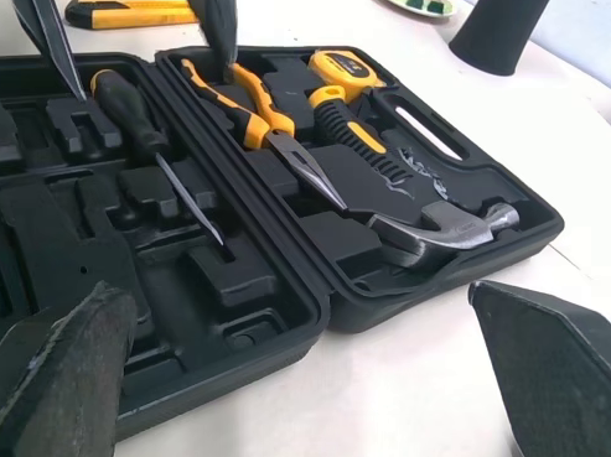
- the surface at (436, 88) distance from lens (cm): 46
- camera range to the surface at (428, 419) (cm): 19
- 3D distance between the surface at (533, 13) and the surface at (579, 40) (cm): 17
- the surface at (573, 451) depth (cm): 7
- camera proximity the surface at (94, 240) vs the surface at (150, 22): surface at (94, 240)
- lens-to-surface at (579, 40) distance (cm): 65
